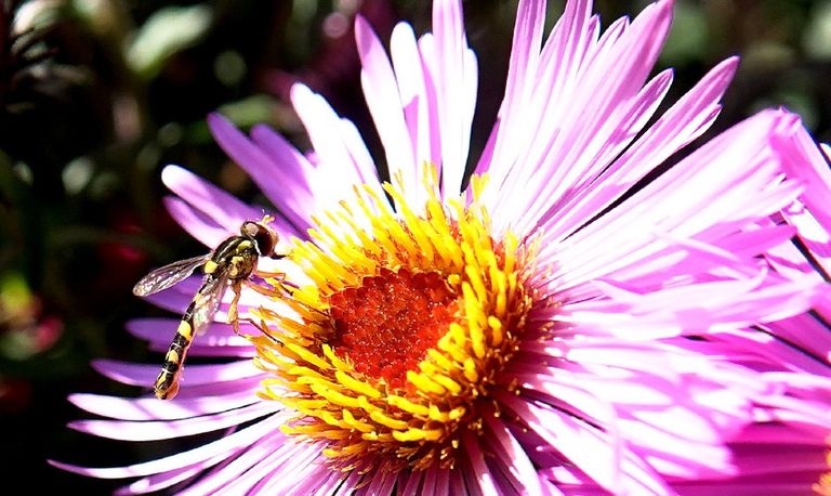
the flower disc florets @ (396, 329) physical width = 14 millimetres
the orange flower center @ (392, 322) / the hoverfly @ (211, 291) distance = 8 millimetres
